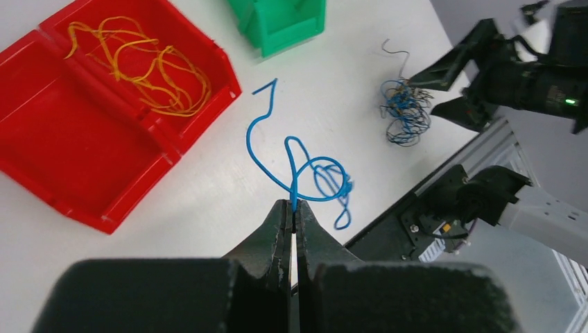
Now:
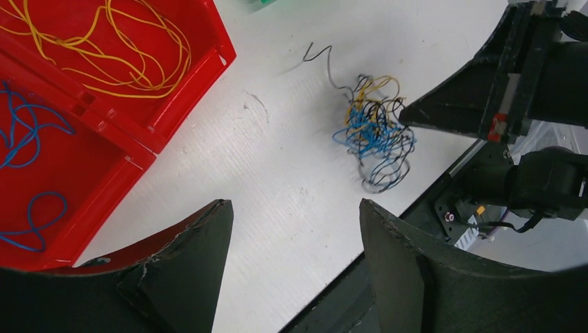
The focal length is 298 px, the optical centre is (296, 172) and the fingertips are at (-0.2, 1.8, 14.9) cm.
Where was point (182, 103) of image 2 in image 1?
[202, 121]
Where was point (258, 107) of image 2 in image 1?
[256, 130]
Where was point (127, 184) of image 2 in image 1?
[160, 174]
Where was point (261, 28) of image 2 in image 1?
[261, 75]
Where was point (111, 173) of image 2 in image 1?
[151, 163]
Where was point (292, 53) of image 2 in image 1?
[284, 93]
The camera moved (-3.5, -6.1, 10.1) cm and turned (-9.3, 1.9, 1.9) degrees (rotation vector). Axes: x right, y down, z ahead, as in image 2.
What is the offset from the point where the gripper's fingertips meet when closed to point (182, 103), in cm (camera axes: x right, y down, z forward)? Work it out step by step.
In image 1: (202, 121)
Lens distortion: small
Corrected for the turn = (202, 121) rotated by (9.3, -1.9, -1.9) degrees = (184, 72)
Shift in y = 72 - 103 = -31 px
Pixels from centre = 72 - 172 = -100 px
Depth = (focal length · move down - pixels from centre · move ahead) / shift = (298 · (-6.1) - (-100) · 10.1) / (-31) = (-1817.8 - (-1010)) / (-31) = -807.8 / (-31) = 26.1 cm
Right of the camera = (x - centre x) · depth / focal length = (182 - 296) · 26.1 / 298 = -10.0 cm
Down from the camera = (y - centre y) · depth / focal length = (103 - 172) · 26.1 / 298 = -6.0 cm
From the fingertips = (right, down, depth) - fingertips = (-10.0, -6.0, 26.1) - (-0.2, 1.8, 14.9) = (-9.8, -7.8, 11.2) cm
Would closing now pinch that exact spot? no
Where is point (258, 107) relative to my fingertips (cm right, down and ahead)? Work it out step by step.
In image 1: (256, 130)
Lens distortion: small
Corrected for the turn = (256, 130) rotated by (9.3, -1.9, -1.9) degrees = (242, 80)
Shift in y = 80 - 107 = -27 px
Pixels from centre = 80 - 172 = -92 px
Depth = (focal length · move down - pixels from centre · move ahead) / shift = (298 · (-6.1) - (-92) · 10.1) / (-27) = (-1817.8 - (-929.2)) / (-27) = -888.6 / (-27) = 32.9 cm
Right of the camera = (x - centre x) · depth / focal length = (258 - 296) · 32.9 / 298 = -4.2 cm
Down from the camera = (y - centre y) · depth / focal length = (107 - 172) · 32.9 / 298 = -7.2 cm
From the fingertips = (right, down, depth) - fingertips = (-4.2, -7.2, 32.9) - (-0.2, 1.8, 14.9) = (-4.0, -9.0, 18.0) cm
Would closing now pinch that exact spot? no
